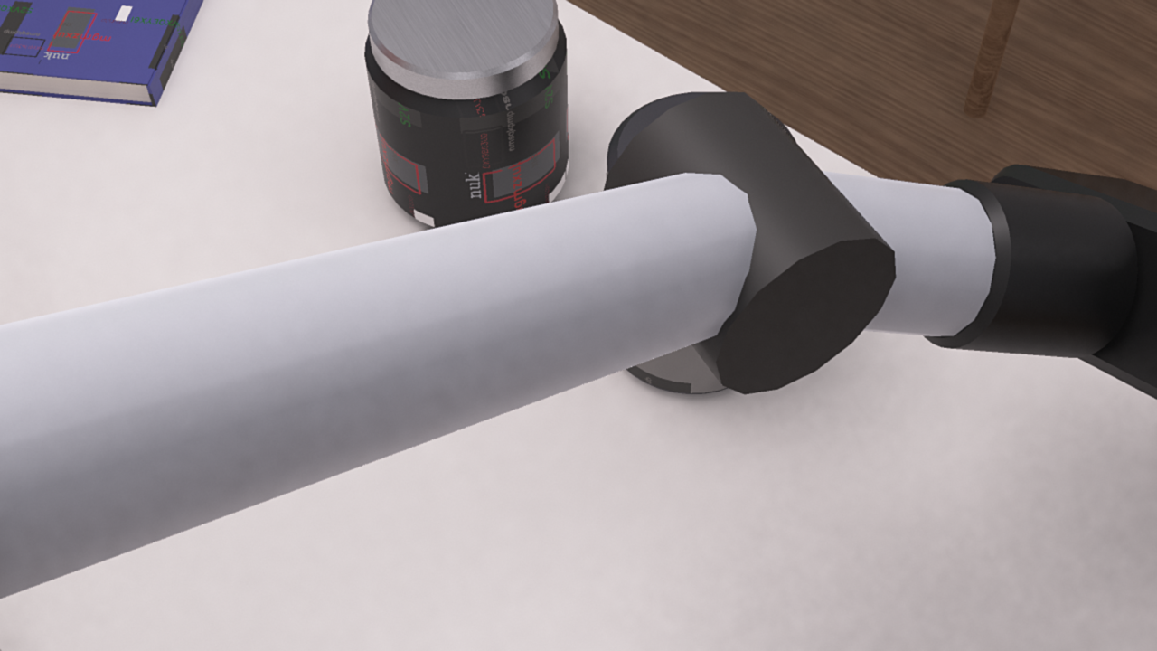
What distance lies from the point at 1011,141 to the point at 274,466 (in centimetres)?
159.9

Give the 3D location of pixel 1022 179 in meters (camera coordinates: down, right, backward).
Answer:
(-0.049, 0.150, -0.497)

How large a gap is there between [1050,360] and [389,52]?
0.309 metres

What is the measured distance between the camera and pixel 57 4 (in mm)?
756

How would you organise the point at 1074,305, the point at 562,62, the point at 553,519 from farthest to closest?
the point at 562,62 → the point at 553,519 → the point at 1074,305

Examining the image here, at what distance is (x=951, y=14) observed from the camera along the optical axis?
6.191 feet

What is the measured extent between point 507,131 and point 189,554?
21.6cm

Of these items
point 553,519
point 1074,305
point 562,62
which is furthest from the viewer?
point 562,62

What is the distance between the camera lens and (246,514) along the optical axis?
58.8cm

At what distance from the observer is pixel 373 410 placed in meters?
0.288

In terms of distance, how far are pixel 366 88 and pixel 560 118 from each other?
13.3 cm

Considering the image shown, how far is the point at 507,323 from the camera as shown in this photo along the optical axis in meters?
0.314

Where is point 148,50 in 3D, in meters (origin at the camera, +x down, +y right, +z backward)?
(-0.137, -0.214, -0.734)

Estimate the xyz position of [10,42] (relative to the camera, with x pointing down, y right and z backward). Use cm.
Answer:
(-14.2, -28.4, -73.8)

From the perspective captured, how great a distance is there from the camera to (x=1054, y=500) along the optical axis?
590mm

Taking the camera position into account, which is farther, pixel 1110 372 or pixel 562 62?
pixel 562 62

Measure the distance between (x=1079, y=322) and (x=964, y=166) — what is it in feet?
4.362

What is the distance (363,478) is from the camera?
1.961 feet

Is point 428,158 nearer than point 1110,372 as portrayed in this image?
No

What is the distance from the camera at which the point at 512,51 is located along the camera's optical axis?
0.609 meters

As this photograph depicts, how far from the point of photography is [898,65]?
182.8cm

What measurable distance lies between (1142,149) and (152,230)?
137.3cm
